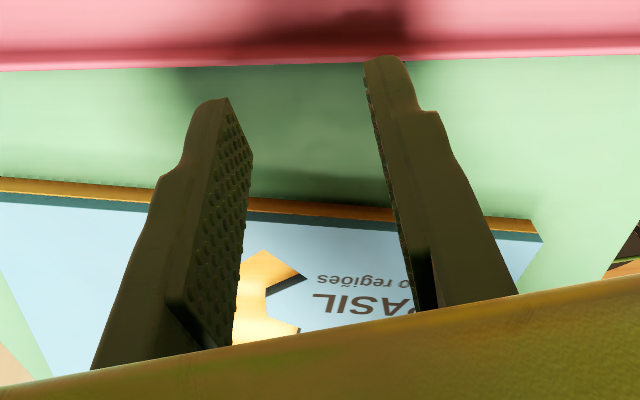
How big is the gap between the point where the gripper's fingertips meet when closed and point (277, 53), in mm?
49

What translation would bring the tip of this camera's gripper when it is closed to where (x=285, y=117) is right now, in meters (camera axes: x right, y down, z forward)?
(-0.012, -0.007, 0.081)

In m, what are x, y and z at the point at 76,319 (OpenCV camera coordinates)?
(-0.159, 0.078, 0.295)

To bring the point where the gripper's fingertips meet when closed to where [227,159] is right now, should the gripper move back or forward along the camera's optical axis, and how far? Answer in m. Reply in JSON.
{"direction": "back", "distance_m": 0.025}

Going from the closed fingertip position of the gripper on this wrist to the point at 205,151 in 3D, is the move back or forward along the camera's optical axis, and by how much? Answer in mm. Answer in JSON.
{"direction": "back", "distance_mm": 33}

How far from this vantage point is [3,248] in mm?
248

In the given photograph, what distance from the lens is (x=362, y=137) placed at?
0.764 ft

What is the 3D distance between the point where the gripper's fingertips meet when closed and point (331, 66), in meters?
0.070

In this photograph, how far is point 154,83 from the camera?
0.683ft

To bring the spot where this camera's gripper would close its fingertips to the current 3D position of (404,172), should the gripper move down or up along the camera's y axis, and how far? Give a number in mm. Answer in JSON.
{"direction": "down", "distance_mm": 29}

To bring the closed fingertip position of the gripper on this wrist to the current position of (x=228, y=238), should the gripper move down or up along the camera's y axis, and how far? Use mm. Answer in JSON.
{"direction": "down", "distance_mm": 43}

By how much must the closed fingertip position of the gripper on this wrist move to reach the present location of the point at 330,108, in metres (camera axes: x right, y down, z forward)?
(0.010, -0.011, 0.079)

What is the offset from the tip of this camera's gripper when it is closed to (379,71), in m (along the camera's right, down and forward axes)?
(0.020, 0.001, -0.027)

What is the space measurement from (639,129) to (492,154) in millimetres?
76

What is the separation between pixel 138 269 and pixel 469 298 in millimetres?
58

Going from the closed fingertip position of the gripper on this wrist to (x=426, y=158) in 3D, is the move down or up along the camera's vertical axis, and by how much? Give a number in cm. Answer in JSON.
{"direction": "down", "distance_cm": 2.6}

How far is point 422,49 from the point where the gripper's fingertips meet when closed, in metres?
0.069

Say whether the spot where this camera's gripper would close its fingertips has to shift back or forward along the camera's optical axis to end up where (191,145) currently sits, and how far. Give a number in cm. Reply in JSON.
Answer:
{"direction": "back", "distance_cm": 2.9}

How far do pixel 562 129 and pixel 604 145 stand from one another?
0.029 metres

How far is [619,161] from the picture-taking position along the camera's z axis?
25.1 cm
